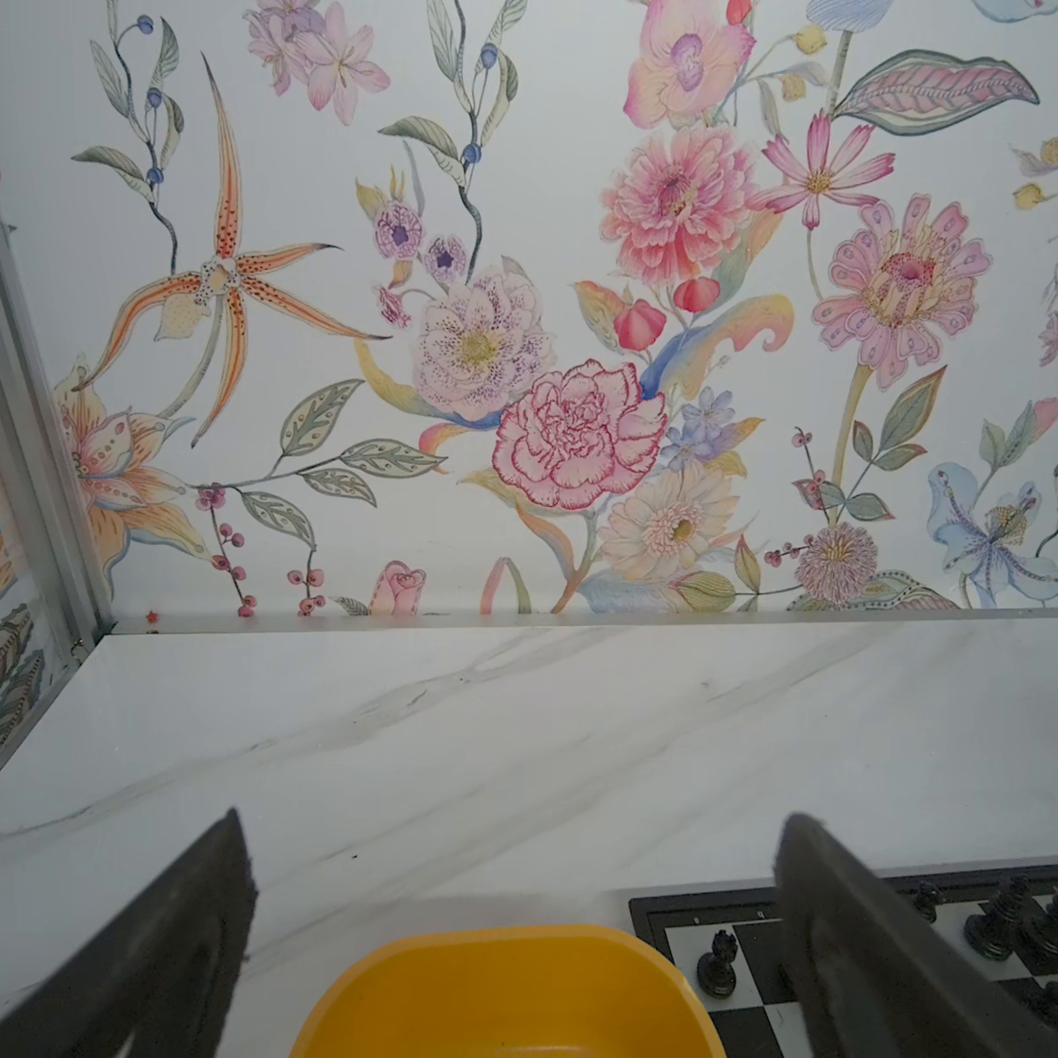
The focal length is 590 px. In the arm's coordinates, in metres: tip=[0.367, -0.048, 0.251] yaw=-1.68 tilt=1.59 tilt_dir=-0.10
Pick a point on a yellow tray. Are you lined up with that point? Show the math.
Yellow tray: pixel (502, 955)
Spot straight below the gripper: below the picture
Error right in the picture ~ 0.008 m
Error up in the picture ~ 0.092 m
Picture right, in the arm's axes = (cos(yaw), sin(yaw)) = (cos(-1.68), sin(-1.68)) = (-0.109, -0.994)
Picture up, in the arm's axes = (-sin(yaw), cos(yaw)) = (0.994, -0.109)
Move = error right * picture right + error up * picture up = 0.008 * (-0.109, -0.994) + 0.092 * (0.994, -0.109) = (0.091, -0.018) m
Goal = tip + move = (0.367, -0.048) + (0.091, -0.018) = (0.458, -0.066) m
Length of the move = sqrt(0.091**2 + (-0.018)**2) = 0.093 m
Lined up (within 0.02 m)? 0.093 >= 0.02, so no
